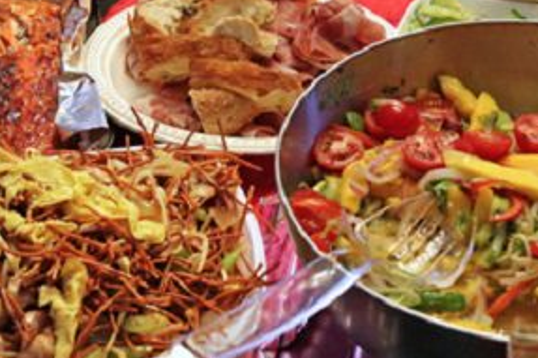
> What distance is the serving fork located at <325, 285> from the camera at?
It's 0.957 m away.
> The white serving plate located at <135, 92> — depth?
About 1.310 m from the camera.
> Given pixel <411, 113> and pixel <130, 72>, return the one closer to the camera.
Pixel <411, 113>.
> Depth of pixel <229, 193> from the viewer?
Approximately 1.159 m.
